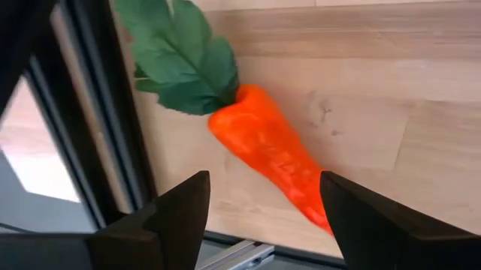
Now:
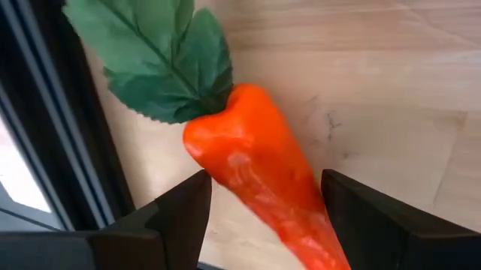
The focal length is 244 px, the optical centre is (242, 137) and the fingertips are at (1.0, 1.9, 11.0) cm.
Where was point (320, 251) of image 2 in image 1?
[313, 201]
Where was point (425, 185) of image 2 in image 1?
[389, 154]
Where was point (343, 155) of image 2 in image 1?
[332, 133]
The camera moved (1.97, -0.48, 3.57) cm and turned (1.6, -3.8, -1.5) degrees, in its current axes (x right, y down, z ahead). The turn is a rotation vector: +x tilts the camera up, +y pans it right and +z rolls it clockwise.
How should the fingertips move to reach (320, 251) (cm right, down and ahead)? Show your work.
Match in image 1: (313, 201)
Lens distortion: small
Corrected for the turn = (313, 201) rotated by (-1.6, 3.8, 1.5) degrees = (330, 212)
Shift in y = 212 - 251 = -39 px
Pixels from centre = 212 - 137 = 75 px
Depth = (focal length * move down - pixels from centre * move ahead) / shift = (244 * (-0.48) - 75 * 3.57) / (-39) = (-117.12 - 267.75) / (-39) = -384.87 / (-39) = 9.9 cm
Right of the camera = (x - centre x) * depth / focal length = (320 - 242) * 9.9 / 244 = 3.2 cm
Down from the camera = (y - centre y) * depth / focal length = (251 - 137) * 9.9 / 244 = 4.6 cm
From the fingertips = (right, down, depth) - fingertips = (3.2, 4.6, 9.9) - (1.0, 1.9, 11.0) = (2.2, 2.7, -1.1) cm
Between the fingers? no
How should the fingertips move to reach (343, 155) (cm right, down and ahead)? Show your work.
Match in image 1: (332, 133)
Lens distortion: small
Corrected for the turn = (332, 133) rotated by (-1.6, 3.8, 1.5) degrees = (351, 142)
Shift in y = 142 - 155 = -13 px
Pixels from centre = 142 - 137 = 5 px
Depth = (focal length * move down - pixels from centre * move ahead) / shift = (244 * (-0.48) - 5 * 3.57) / (-13) = (-117.12 - 17.85) / (-13) = -134.97 / (-13) = 10.4 cm
Right of the camera = (x - centre x) * depth / focal length = (343 - 242) * 10.4 / 244 = 4.3 cm
Down from the camera = (y - centre y) * depth / focal length = (155 - 137) * 10.4 / 244 = 0.8 cm
From the fingertips = (right, down, depth) - fingertips = (4.3, 0.8, 10.4) - (1.0, 1.9, 11.0) = (3.3, -1.1, -0.6) cm
Between the fingers? maybe
